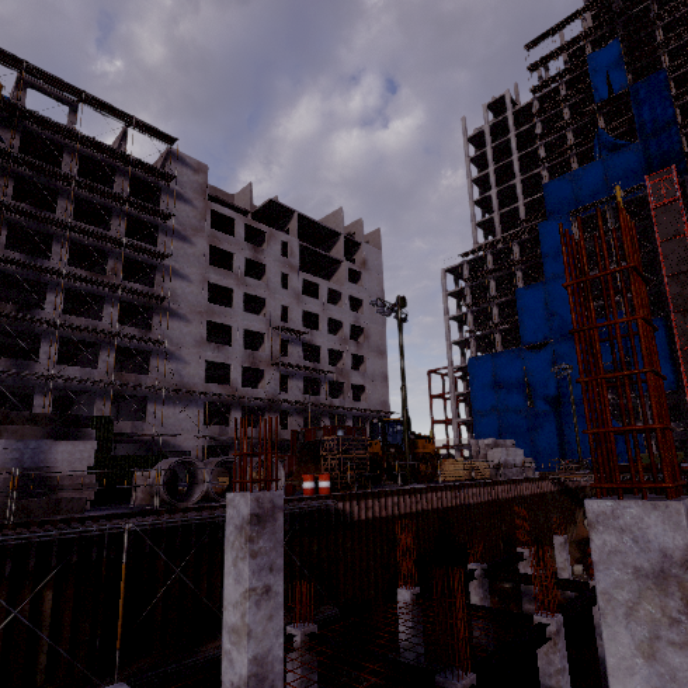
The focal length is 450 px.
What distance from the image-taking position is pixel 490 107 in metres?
77.4

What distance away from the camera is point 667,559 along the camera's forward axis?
9.22ft

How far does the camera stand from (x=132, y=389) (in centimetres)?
3786

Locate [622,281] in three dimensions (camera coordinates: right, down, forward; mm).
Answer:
(2372, -520, 3798)

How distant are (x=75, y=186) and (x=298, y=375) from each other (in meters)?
26.7

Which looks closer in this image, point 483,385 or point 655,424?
point 655,424

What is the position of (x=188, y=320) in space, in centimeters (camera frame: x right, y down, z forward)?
(-1454, -203, 4290)

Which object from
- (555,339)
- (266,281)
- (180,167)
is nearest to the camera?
(180,167)

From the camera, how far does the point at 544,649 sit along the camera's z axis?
1196cm

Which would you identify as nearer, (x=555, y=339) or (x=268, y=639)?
(x=268, y=639)

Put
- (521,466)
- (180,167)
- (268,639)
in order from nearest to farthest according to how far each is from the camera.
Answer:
(268,639) → (521,466) → (180,167)

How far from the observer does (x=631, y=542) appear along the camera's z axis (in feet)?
9.74

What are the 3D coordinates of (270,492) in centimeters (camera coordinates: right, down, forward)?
(-107, 217, 644)

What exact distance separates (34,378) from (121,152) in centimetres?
2050

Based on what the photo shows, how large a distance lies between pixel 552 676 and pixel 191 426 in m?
35.0

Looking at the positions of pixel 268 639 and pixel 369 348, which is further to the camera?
pixel 369 348

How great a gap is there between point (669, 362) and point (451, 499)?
116 ft

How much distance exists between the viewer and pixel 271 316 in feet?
164

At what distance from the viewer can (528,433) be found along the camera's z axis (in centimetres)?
5544

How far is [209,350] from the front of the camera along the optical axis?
43771mm

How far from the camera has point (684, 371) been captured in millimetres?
45499

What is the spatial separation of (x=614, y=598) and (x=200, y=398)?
4167cm

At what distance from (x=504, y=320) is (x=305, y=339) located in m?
27.6
